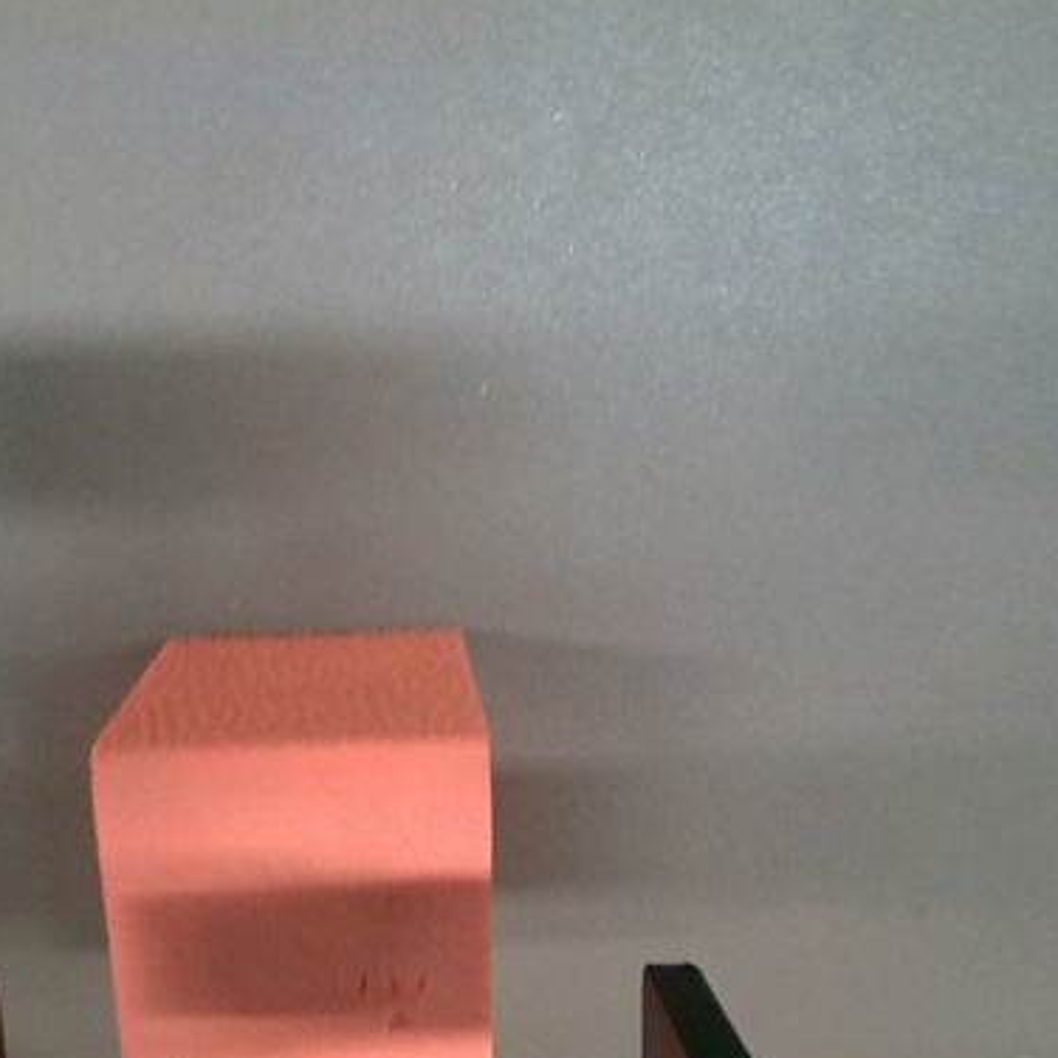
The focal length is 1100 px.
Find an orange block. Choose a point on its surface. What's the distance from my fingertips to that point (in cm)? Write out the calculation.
Where the fingertips would meet: pixel (327, 1005), depth ≈ 16.4 cm
Orange block: pixel (289, 785), depth ≈ 15.7 cm
Ahead = object depth - fingertip depth = 15.7 - 16.4 = -0.7 cm
Right of the fingertips ≈ -0.5 cm
Down from the fingertips ≈ -3.4 cm
Total distance = √(ahead² + right² + down²) = √((-0.7)² + (-0.5)² + (-3.4)²) = 3.5 cm
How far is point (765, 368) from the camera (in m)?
0.202
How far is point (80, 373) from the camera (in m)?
0.202
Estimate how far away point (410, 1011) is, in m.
0.165
